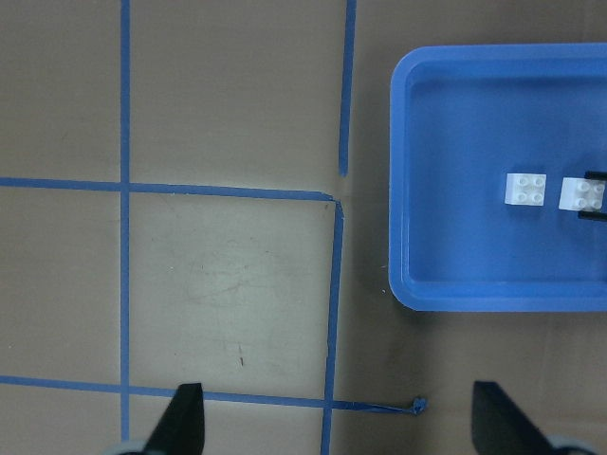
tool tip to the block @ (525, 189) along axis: 12 inches
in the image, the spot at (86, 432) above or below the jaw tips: below
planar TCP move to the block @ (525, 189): right by 8 inches, up by 3 inches
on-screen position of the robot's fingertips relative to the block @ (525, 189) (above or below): below
